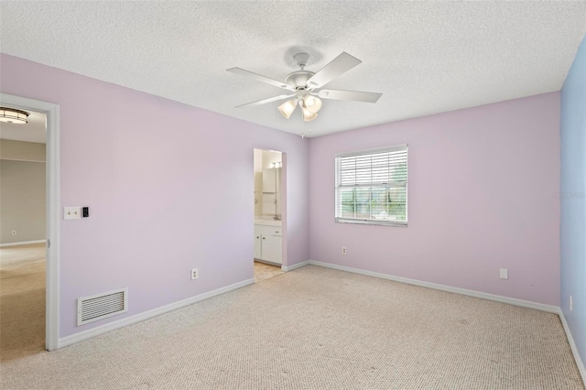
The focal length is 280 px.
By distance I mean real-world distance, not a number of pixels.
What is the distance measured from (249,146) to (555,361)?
3.96 m

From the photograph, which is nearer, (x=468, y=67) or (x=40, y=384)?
(x=40, y=384)

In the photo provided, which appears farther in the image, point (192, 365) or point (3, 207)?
point (3, 207)

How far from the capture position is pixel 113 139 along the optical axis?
2.86 metres

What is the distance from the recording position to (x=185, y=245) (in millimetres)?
3469

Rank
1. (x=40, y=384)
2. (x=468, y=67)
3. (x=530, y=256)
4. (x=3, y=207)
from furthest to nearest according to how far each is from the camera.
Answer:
(x=3, y=207) → (x=530, y=256) → (x=468, y=67) → (x=40, y=384)

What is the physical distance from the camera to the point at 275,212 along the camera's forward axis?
20.5ft

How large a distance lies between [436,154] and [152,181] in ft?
12.1

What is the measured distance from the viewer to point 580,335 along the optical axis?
214 centimetres

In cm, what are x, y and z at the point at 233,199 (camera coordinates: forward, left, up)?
(407, 84, -6)

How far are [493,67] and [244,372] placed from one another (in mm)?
3249

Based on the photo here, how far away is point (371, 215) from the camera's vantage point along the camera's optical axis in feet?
15.4

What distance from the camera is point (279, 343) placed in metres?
2.51

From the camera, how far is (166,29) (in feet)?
6.36

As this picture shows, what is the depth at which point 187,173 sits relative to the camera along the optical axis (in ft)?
11.4

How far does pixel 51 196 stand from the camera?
2461 mm

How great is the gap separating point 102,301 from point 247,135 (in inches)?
107

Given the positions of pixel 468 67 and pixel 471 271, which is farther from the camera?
pixel 471 271

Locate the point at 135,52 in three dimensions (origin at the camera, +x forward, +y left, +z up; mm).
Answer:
(2246, 1246, 1123)

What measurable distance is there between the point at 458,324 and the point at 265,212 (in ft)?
14.3

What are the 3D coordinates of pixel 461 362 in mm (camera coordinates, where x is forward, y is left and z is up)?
(2209, -1304, -1304)

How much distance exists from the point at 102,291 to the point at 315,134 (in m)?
3.86

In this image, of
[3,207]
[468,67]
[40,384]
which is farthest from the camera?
[3,207]
